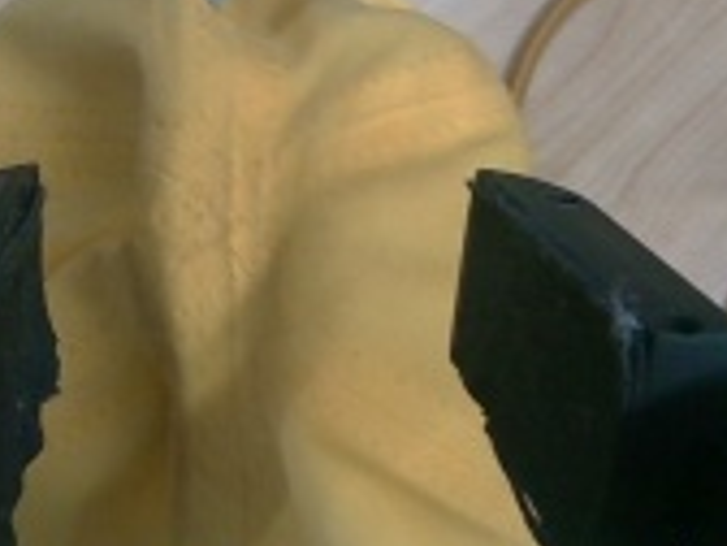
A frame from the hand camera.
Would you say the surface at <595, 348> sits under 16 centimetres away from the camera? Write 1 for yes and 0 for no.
1
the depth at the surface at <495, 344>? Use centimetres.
around 9.8 centimetres
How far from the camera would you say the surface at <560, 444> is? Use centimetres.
around 8.7 centimetres
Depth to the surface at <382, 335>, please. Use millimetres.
around 137 millimetres
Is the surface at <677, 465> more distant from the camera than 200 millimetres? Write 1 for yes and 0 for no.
0
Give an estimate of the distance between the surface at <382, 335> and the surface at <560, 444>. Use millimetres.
around 52 millimetres
